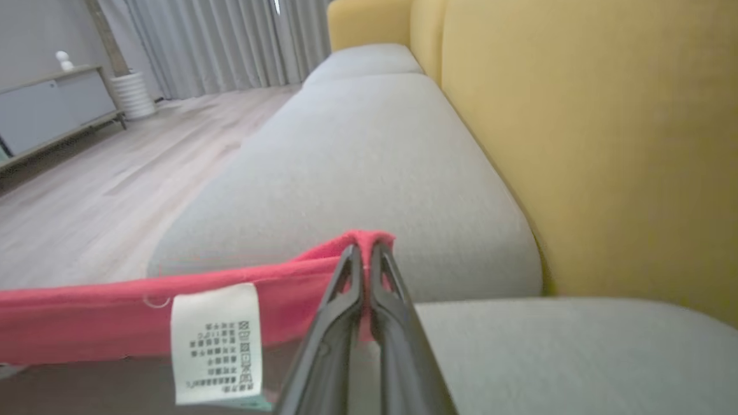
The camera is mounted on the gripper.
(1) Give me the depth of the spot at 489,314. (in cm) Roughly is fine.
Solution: around 26 cm
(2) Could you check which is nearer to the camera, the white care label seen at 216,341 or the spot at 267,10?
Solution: the white care label seen at 216,341
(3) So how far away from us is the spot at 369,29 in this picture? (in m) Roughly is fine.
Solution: around 2.22 m
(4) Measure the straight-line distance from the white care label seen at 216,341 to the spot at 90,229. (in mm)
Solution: around 1519 mm
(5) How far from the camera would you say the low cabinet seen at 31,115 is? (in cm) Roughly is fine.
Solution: around 175 cm
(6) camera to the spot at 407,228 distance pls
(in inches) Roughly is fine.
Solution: around 16 in
